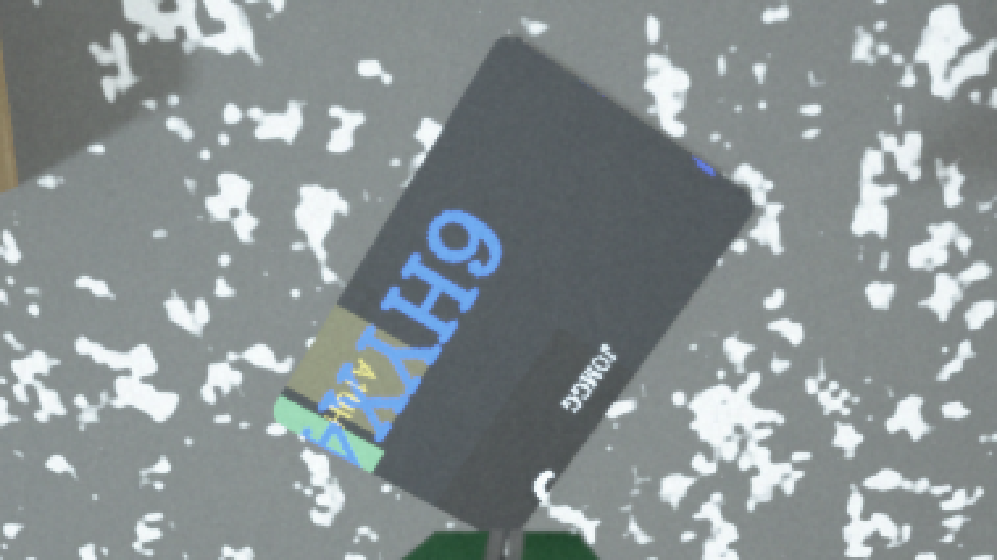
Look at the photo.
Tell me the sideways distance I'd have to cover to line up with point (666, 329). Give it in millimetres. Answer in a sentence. Laterally, point (666, 329) lies away from the gripper tips by 23 millimetres to the right.
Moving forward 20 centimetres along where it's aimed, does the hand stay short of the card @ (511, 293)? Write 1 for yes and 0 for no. 0
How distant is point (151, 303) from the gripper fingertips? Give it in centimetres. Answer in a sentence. Distance from the claw tips to point (151, 303) is estimated at 9.8 centimetres.
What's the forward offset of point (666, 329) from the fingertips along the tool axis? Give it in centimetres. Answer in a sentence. Looking down the gripper's axis, the fingertips are behind point (666, 329) by 6.8 centimetres.
